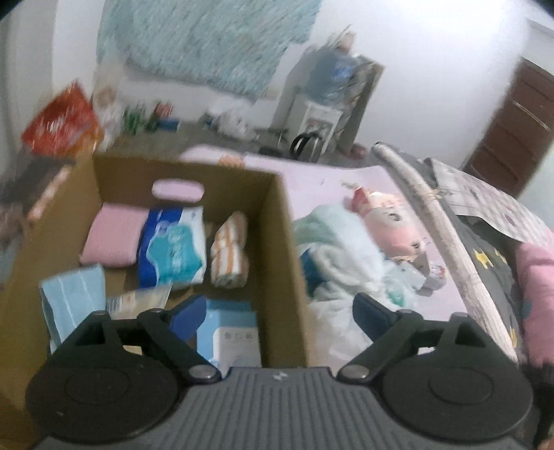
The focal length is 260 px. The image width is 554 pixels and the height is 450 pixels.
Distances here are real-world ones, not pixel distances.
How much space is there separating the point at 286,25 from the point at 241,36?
30.9 cm

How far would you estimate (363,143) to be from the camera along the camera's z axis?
202.4 centimetres

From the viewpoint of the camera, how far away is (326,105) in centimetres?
155.9

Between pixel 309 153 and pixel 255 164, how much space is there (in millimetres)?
1076

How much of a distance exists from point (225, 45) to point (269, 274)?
66.83 inches

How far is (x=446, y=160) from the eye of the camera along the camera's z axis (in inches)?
91.53

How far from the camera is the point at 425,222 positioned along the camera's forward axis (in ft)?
1.942

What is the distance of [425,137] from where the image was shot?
6.805 ft

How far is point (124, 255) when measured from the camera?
0.297 meters

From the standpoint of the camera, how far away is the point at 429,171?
803 mm

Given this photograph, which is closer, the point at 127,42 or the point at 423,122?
the point at 127,42

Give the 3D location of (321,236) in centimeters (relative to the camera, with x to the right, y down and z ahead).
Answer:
(5.0, 0.2, 32.2)

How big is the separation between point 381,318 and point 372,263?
21.4cm

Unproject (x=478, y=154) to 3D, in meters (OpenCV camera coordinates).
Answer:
(2.262, -0.930, 2.228)

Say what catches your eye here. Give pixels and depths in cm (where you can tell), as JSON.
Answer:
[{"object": "dark quilt", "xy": [492, 263], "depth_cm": 55.0}, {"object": "cardboard box", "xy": [280, 242], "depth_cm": 28.8}, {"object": "striped orange roll", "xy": [230, 256], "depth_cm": 31.9}, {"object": "rolled mat", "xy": [440, 222], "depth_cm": 55.9}, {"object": "water dispenser", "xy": [325, 114]}, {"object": "red bag", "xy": [62, 121]}]

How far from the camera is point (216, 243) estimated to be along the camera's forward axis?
0.342 m

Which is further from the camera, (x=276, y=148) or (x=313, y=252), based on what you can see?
(x=276, y=148)

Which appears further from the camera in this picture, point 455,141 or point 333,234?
point 455,141
